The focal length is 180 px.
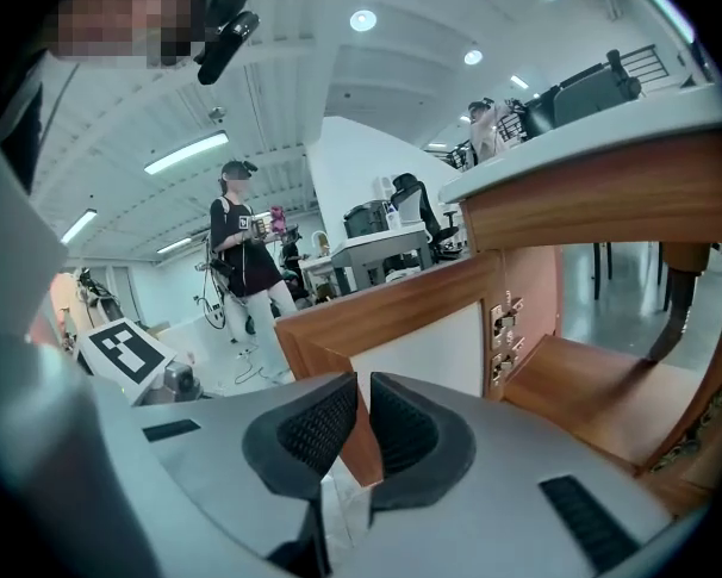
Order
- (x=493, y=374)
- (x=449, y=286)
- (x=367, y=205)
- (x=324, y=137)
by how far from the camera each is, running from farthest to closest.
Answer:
(x=324, y=137) > (x=367, y=205) > (x=493, y=374) > (x=449, y=286)

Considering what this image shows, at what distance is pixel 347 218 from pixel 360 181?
135.8 centimetres

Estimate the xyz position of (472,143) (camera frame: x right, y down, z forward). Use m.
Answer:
(1.015, -1.322, 1.198)

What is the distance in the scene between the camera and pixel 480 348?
8.64 inches

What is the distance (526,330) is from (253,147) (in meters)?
3.72

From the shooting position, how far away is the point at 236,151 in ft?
7.03

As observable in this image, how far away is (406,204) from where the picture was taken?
6.008 ft

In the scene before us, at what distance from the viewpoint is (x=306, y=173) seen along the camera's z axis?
347.4 centimetres

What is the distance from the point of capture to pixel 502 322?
0.22 metres

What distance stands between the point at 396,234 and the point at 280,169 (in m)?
3.73

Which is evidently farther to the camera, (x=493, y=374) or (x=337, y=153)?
(x=337, y=153)

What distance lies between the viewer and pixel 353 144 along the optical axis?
126.13 inches

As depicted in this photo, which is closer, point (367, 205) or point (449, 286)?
point (449, 286)

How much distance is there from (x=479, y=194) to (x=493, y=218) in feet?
0.12

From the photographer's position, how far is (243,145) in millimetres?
2089

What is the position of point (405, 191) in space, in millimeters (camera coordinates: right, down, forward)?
(493, -1081, 1805)

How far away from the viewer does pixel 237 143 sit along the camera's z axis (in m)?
1.97

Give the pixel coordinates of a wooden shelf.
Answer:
(589, 392)
